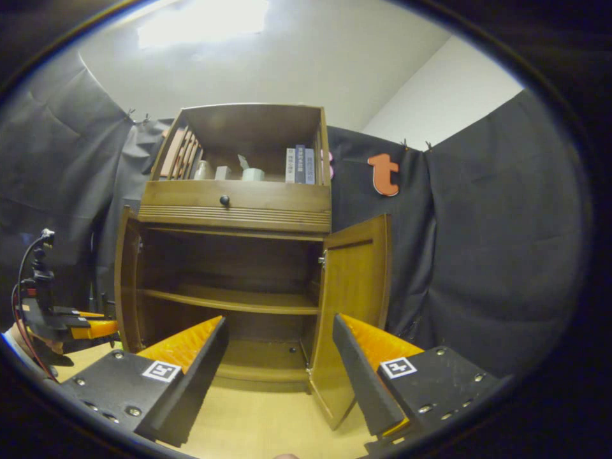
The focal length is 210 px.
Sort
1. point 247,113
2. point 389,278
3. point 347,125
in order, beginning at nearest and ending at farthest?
point 389,278
point 247,113
point 347,125

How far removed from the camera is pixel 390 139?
1711 millimetres

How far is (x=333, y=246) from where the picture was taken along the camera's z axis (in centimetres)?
45.6

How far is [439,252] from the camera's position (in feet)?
3.06

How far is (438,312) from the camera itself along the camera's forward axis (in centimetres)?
81.5

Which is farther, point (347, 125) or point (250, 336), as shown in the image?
point (347, 125)

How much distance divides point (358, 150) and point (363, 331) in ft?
3.83

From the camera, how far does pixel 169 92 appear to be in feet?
4.53

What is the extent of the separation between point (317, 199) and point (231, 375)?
69.4 cm

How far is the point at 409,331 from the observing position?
906 millimetres

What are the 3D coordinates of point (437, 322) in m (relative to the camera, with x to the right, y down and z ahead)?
(0.702, 0.523, 0.799)

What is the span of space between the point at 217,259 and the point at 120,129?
0.98 metres

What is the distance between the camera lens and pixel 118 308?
29.1 cm

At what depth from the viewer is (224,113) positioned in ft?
2.29

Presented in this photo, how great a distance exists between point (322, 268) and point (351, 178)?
2.259 feet

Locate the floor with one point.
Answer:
(264, 424)

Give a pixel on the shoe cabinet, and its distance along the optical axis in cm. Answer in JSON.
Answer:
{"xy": [236, 255], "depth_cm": 83.6}

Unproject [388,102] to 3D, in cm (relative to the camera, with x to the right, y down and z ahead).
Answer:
(101.4, -164.5, 180.3)

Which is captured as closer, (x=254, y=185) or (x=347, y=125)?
(x=254, y=185)
